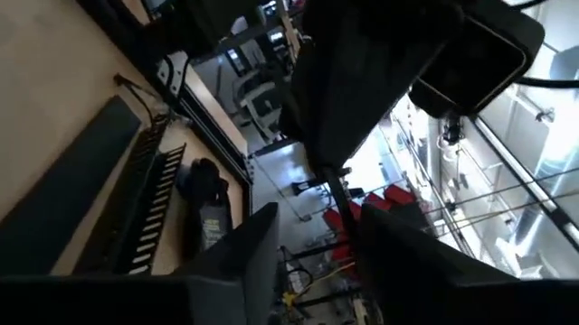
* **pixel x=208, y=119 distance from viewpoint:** 61.6 centimetres.
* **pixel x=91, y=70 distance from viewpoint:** 37.0 centimetres.
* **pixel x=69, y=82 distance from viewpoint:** 33.3 centimetres.
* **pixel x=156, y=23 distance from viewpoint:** 44.8 centimetres.
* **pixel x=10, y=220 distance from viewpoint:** 23.4 centimetres.
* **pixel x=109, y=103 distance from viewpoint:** 37.7 centimetres.
